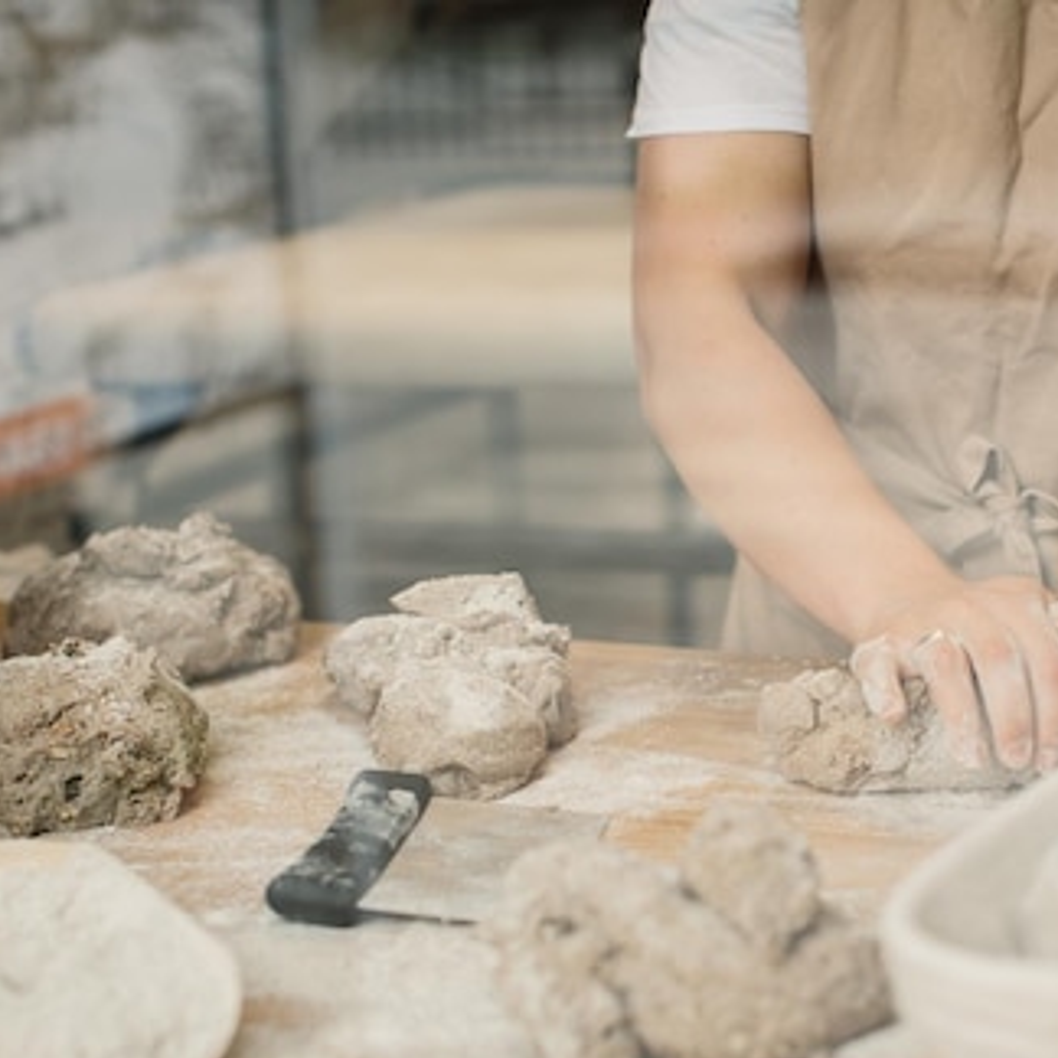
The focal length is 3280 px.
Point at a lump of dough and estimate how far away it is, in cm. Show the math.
Location: (677, 961)
Edge pixels: (501, 958), (883, 968)
Apparent size = sqrt((883 - 501)**2 + (968 - 958)**2) = 382 px
True size ~ 17.3 cm
Distance from the camera = focal length * true size / apparent size = 3280 * 17.3 / 382 = 148.5 cm
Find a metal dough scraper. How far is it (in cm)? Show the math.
Location: (416, 853)
Edge pixels: (269, 883), (605, 817)
Apparent size = sqrt((605 - 269)**2 + (883 - 817)**2) = 342 px
True size ~ 17.9 cm
Distance from the camera = focal length * true size / apparent size = 3280 * 17.9 / 342 = 171.7 cm
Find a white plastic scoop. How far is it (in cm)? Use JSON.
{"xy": [34, 955], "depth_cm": 157.4}
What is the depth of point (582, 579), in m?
2.27
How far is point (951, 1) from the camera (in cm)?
196.2
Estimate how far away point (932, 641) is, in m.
1.81
